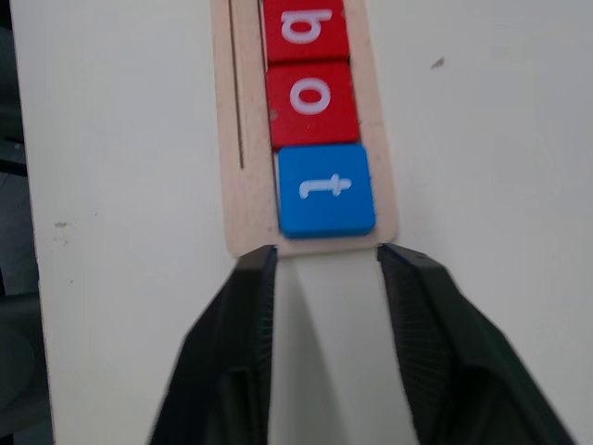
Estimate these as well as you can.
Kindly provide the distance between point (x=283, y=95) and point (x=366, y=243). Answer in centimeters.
5.9 centimeters
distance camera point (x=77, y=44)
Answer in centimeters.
14.5 centimeters
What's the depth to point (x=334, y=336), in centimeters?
12.1 centimeters
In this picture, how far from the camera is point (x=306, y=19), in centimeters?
13.3 centimeters
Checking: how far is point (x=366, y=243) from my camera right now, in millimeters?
124 millimeters
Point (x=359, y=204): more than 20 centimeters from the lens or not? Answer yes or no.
no
